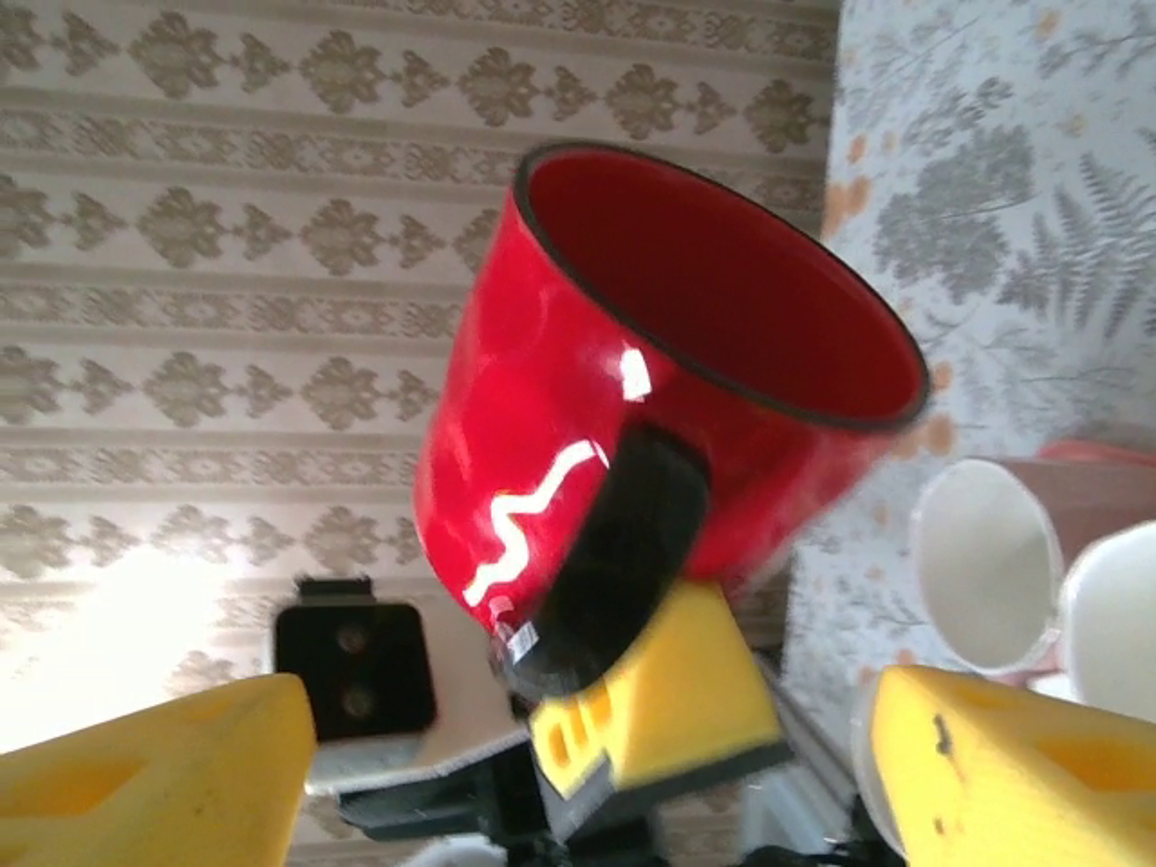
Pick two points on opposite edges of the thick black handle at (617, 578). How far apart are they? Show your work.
Physical span ≈ 1.6 cm
Endpoints: (569, 550), (659, 603)
Span in pixels = sqrt((659 - 569)^2 + (603 - 550)^2) = 104 px
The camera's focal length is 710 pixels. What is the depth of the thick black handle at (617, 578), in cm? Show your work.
Distance from the camera = focal length * physical span / span in pixels = 710 * 1.6 / 104 = 10.9 cm
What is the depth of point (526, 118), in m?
0.644
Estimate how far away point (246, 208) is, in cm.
61.6
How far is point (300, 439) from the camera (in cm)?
65.5
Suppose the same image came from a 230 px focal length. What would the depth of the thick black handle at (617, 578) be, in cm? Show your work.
Distance from the camera = focal length * physical span / span in pixels = 230 * 1.6 / 104 = 3.5 cm
